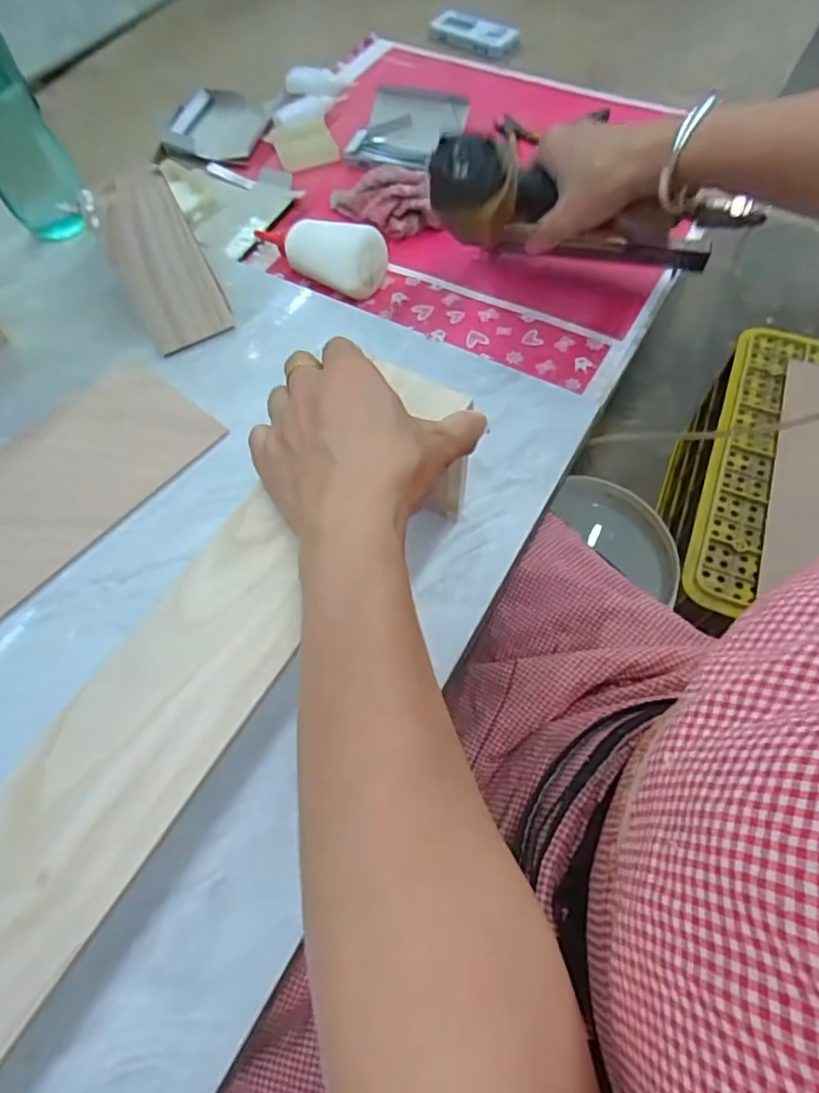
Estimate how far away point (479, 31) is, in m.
0.822
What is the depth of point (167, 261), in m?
0.521
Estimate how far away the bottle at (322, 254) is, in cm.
59.7
